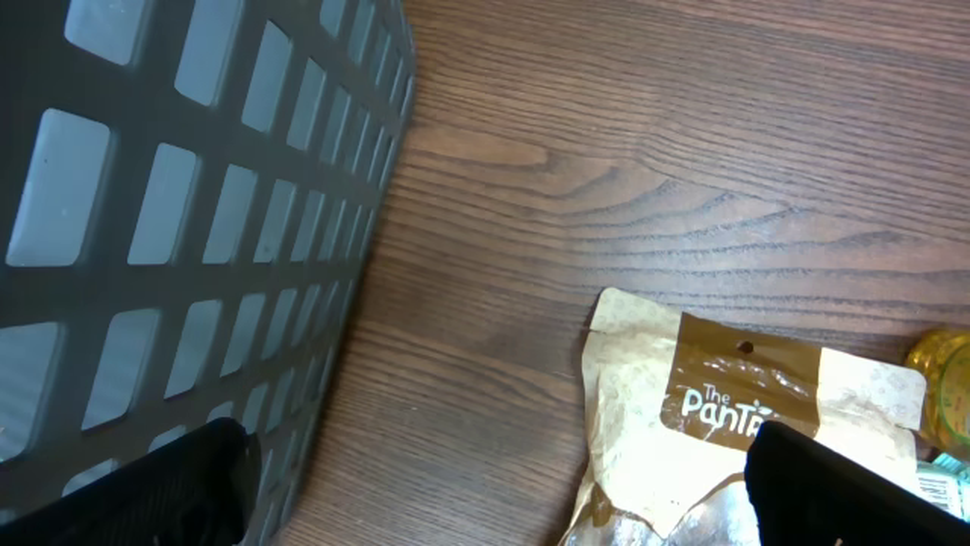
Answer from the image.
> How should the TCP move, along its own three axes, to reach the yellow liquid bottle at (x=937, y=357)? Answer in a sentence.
Measured from the fingertips in the tool frame, the yellow liquid bottle at (x=937, y=357) lies 0.214 metres to the right, 0.064 metres down and 0.120 metres forward.
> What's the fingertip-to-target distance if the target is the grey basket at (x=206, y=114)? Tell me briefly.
Something like 0.098 metres.
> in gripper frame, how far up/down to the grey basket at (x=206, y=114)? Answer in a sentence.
For the arm to point straight at the grey basket at (x=206, y=114), its up/down shift in the gripper's own frame is 0.056 metres up.
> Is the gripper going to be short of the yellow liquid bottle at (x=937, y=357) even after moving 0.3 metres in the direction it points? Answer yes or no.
no
